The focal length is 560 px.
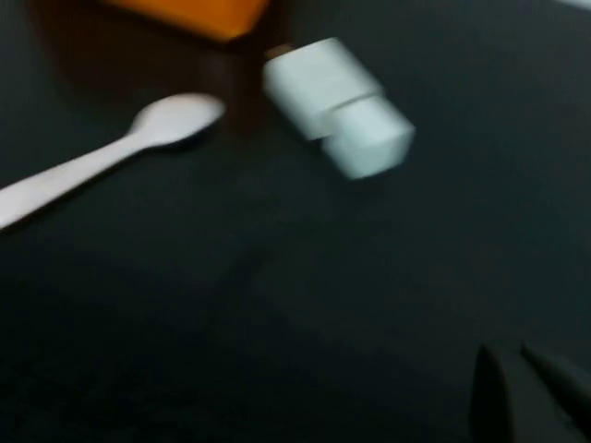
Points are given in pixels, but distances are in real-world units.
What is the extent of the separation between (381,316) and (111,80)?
0.232m

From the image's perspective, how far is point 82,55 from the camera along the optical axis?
380 mm

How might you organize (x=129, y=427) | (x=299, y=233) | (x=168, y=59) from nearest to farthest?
(x=129, y=427)
(x=299, y=233)
(x=168, y=59)

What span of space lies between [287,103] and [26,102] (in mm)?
164

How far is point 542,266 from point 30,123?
0.320 meters

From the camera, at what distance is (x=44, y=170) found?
0.330 metres

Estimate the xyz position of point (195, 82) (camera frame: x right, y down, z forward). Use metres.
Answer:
(-0.066, -0.102, 0.378)

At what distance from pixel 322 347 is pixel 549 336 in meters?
0.126

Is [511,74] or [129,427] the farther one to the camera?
[511,74]

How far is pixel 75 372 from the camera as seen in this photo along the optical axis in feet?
0.895

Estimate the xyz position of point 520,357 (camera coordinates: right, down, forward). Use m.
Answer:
(0.043, 0.023, 0.107)

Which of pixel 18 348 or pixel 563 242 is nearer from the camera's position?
pixel 18 348

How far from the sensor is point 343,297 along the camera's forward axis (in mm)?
308

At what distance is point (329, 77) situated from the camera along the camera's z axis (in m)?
0.354

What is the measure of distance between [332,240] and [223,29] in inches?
7.00

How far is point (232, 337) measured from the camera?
290mm

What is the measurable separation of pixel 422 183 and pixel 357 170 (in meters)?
0.042

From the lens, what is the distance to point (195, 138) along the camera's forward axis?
354mm

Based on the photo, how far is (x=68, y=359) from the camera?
0.904ft

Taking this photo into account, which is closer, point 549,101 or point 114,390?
point 114,390

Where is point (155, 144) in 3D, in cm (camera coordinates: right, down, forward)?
(-8.5, -5.5, 34.8)

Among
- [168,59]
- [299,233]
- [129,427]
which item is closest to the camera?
[129,427]

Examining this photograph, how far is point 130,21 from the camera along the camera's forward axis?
402mm
